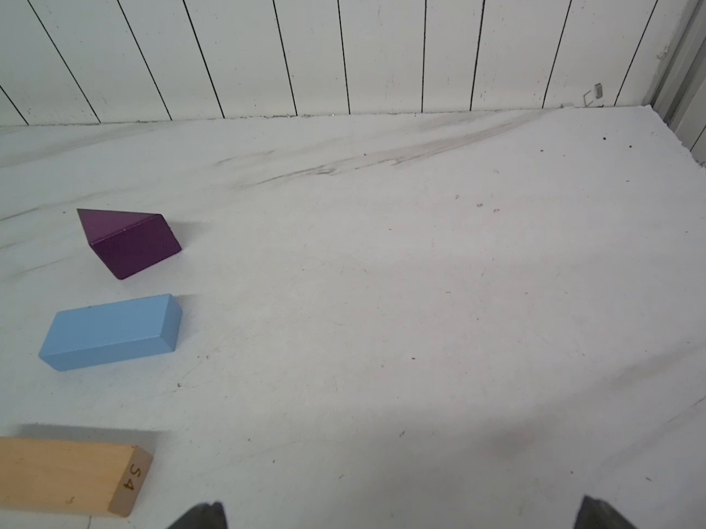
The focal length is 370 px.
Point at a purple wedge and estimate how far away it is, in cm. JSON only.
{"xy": [130, 242], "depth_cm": 22.7}
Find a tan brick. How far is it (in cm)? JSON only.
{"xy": [42, 475], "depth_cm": 15.4}
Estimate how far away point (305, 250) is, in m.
0.249
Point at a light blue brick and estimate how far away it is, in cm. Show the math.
Position in the image: (110, 330)
Edges: (105, 303), (115, 362)
Span in pixels = √((115 - 105)² + (362 - 303)²) = 60 px
Physical span ≈ 3.1 cm
Distance = focal length × physical span / span in pixels = 370 × 3.1 / 60 = 19.1 cm
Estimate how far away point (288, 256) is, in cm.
24.7
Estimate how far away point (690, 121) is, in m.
0.366
